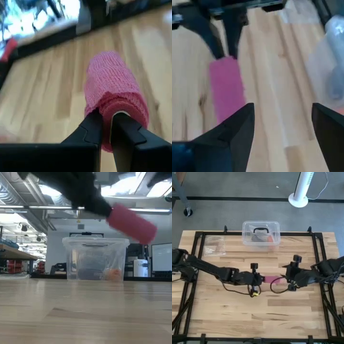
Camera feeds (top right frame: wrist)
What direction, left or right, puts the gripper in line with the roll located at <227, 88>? My answer: left.
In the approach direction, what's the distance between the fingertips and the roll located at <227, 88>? 3.0 in more.
